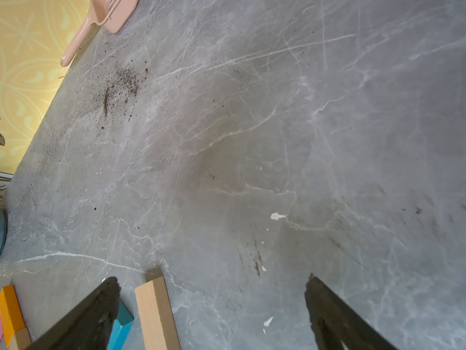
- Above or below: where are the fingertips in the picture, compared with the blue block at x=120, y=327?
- In the picture, the fingertips are above the blue block at x=120, y=327.
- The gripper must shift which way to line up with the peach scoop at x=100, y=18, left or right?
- From what I can see, left.
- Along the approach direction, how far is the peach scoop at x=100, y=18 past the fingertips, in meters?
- Close to 0.294 meters.
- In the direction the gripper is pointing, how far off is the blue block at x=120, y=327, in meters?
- Roughly 0.045 meters.
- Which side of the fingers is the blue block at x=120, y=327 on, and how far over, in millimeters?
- Roughly 86 millimeters left.
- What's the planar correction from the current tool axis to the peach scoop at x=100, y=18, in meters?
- Shift 0.163 meters left and 0.153 meters up.
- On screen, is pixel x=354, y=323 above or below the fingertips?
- Pixel x=354, y=323 appears below the fingertips in the photo.
